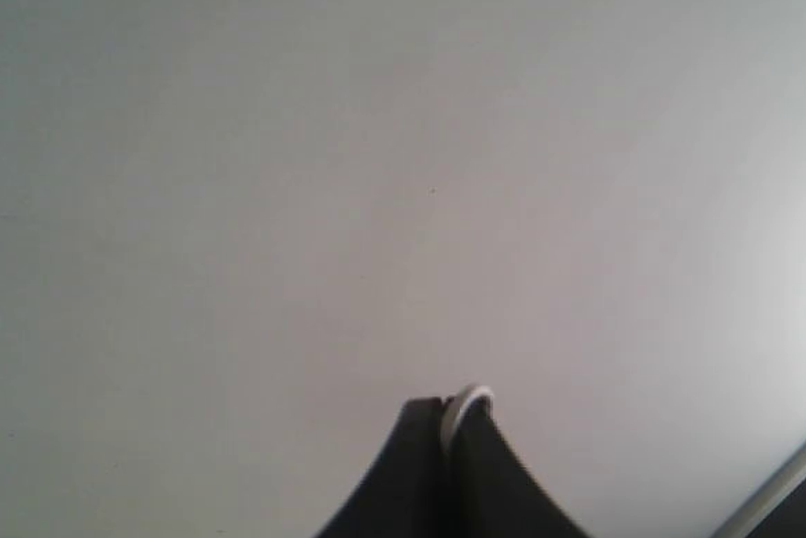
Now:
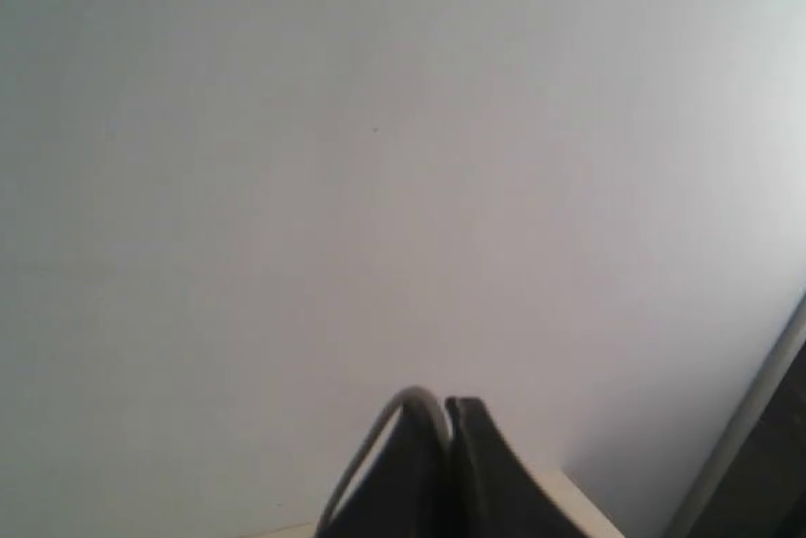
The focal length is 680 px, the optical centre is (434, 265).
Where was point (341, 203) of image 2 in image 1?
[381, 248]
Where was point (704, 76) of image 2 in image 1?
[754, 227]
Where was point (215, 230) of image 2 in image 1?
[254, 241]
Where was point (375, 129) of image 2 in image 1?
[436, 188]
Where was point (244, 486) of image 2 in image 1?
[194, 499]
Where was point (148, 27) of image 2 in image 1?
[259, 34]
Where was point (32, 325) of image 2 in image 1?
[47, 282]
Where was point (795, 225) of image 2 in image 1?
[798, 391]
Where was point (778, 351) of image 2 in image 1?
[748, 510]
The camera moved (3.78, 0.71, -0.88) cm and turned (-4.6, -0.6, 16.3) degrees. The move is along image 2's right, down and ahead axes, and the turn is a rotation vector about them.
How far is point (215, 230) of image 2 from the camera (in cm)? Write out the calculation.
Match in image 1: (254, 241)
Lens distortion: small
With the camera's turn undone = (254, 241) rotated by (4.6, 0.6, -16.3) degrees = (254, 238)
Parallax in x = 254 - 215 = 39 px
Pixels from centre = 254 - 434 = -180 px
Depth = (focal length * move right - pixels from centre * move ahead) / parallax = (680 * 3.78 - (-180) * (-0.88)) / 39 = (2570.4 - 158.4) / 39 = 2412 / 39 = 61.8 cm
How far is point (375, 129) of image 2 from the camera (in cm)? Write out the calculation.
Match in image 1: (436, 188)
Lens distortion: small
With the camera's turn undone = (436, 188) rotated by (4.6, 0.6, -16.3) degrees = (413, 134)
Parallax in x = 413 - 375 = 38 px
Pixels from centre = 413 - 434 = -21 px
Depth = (focal length * move right - pixels from centre * move ahead) / parallax = (680 * 3.78 - (-21) * (-0.88)) / 38 = (2570.4 - 18.48) / 38 = 2551.92 / 38 = 67.2 cm
